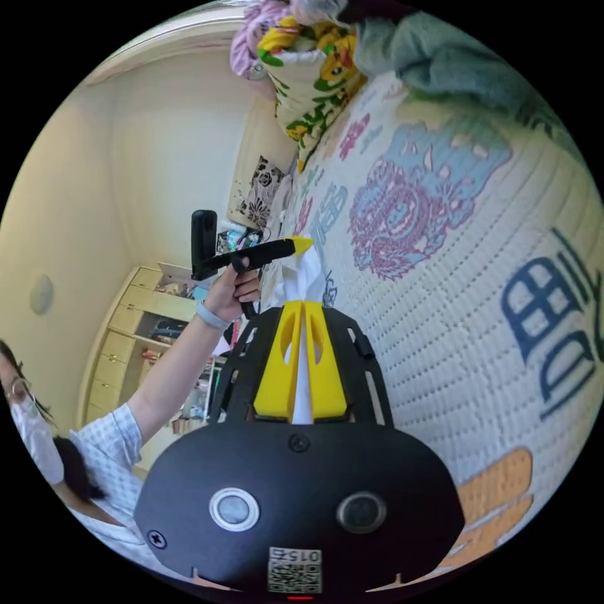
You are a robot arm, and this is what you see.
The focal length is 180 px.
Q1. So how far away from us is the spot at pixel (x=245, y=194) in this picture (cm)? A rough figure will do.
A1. 168 cm

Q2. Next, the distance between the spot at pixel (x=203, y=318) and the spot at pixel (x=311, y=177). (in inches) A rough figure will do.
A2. 24 in

